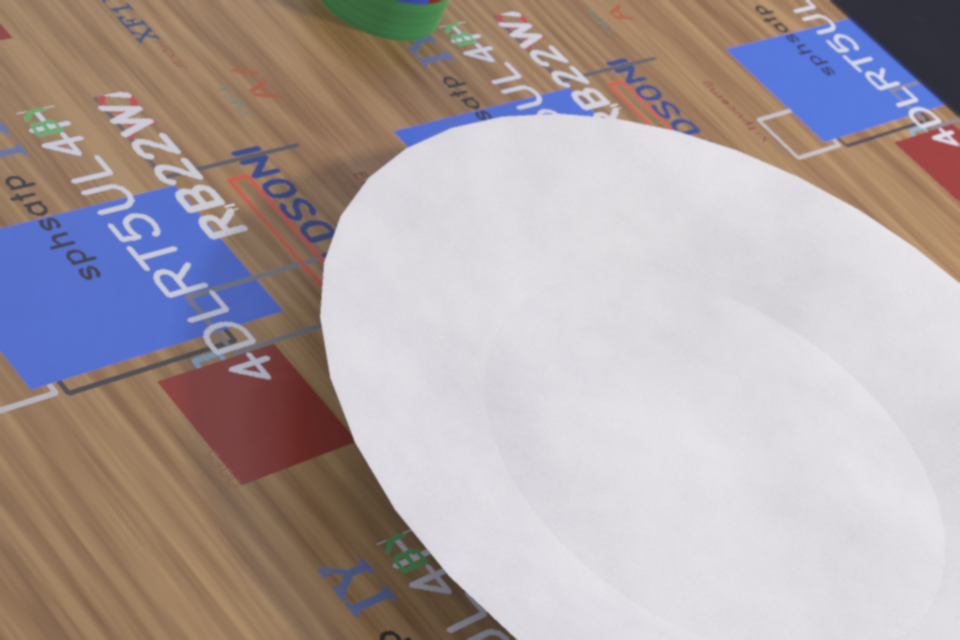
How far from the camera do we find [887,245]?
26.09 inches

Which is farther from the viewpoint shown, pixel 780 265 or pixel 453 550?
pixel 780 265

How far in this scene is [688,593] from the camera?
540 mm

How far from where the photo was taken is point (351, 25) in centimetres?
67.4

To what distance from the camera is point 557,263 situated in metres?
0.615

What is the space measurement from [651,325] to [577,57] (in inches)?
5.26

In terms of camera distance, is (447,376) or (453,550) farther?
(447,376)

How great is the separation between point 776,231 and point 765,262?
13 millimetres

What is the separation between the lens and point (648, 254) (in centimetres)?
63.5

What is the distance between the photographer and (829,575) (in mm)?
565

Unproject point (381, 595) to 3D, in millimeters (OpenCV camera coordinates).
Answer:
(-23, 66, 505)

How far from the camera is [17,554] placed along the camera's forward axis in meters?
0.473

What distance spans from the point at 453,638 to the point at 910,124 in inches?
13.40

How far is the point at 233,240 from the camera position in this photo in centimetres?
57.7

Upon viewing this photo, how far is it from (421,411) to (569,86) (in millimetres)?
193

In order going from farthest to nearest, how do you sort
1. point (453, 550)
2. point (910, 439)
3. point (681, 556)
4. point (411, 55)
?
1. point (411, 55)
2. point (910, 439)
3. point (681, 556)
4. point (453, 550)

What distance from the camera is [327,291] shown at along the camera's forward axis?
0.544 metres

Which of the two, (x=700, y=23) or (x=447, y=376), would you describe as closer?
(x=447, y=376)

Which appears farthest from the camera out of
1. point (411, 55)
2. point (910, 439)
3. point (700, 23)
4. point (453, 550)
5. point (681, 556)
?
point (700, 23)

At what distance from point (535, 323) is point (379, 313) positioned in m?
0.059

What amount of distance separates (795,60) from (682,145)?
0.126 m

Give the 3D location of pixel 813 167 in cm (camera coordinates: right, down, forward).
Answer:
(11.3, -5.2, 71.9)

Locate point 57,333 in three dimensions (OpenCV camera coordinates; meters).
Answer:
(-0.105, 0.003, 0.527)
